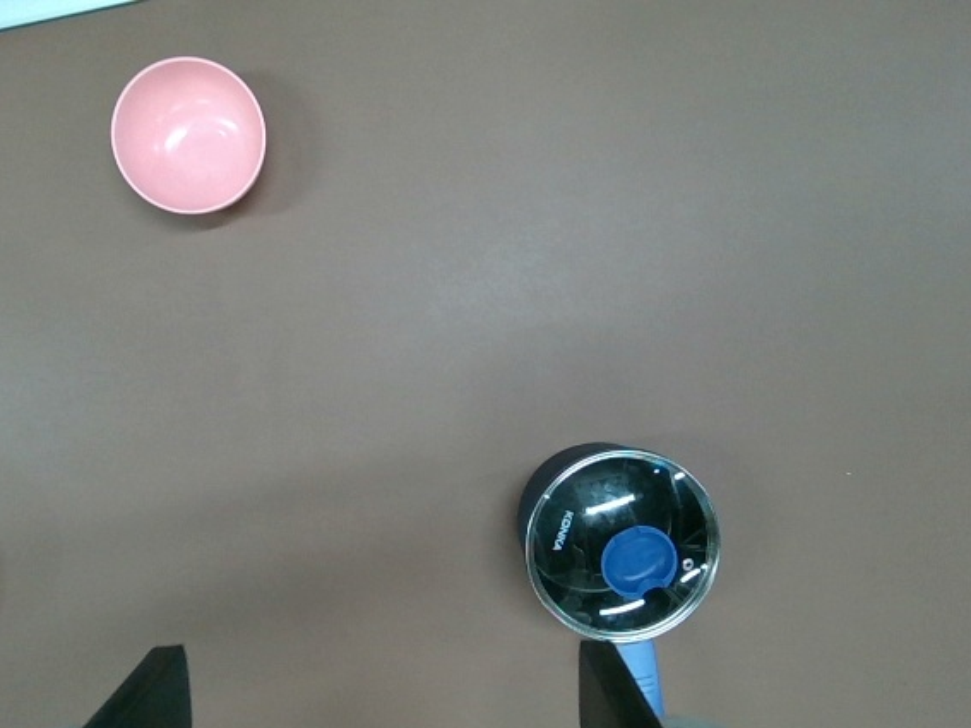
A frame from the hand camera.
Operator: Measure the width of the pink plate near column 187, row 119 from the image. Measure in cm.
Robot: It measures about 13 centimetres.
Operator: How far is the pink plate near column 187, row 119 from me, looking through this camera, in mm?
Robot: 615 millimetres or so.
